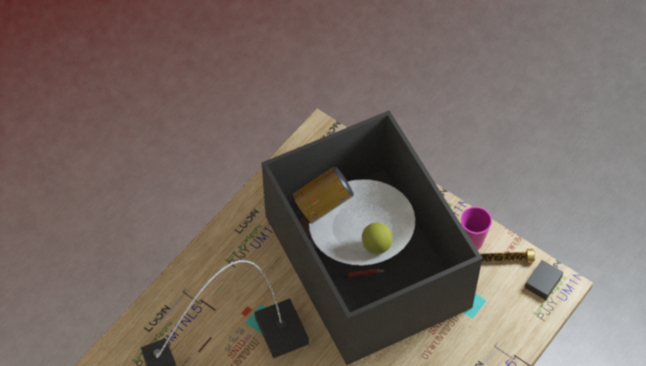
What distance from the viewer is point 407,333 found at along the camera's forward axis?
9.261 feet

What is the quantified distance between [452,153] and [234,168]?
61.5 centimetres

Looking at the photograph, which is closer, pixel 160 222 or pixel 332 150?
pixel 332 150

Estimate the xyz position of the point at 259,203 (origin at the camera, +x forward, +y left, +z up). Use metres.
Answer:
(3.016, 0.142, -0.047)

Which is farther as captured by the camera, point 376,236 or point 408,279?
point 408,279

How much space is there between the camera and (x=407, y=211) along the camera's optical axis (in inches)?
111.24

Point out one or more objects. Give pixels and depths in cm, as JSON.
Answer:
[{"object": "plate", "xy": [358, 215], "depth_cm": 284.6}, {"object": "box", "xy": [544, 280], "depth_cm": 288.4}]

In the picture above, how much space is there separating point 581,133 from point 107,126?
4.438 feet

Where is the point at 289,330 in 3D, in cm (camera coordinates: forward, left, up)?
(281.5, 6.9, -30.6)

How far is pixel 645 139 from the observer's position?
384.5 cm

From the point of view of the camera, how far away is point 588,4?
4105 mm

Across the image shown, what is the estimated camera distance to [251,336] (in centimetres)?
284.4

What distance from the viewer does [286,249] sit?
292.9 centimetres

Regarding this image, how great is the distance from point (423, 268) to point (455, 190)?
0.861m

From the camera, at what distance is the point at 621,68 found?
3979 millimetres

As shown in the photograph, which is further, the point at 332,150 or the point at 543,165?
the point at 543,165

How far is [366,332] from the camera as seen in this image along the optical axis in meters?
2.718

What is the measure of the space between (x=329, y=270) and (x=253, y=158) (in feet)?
3.117
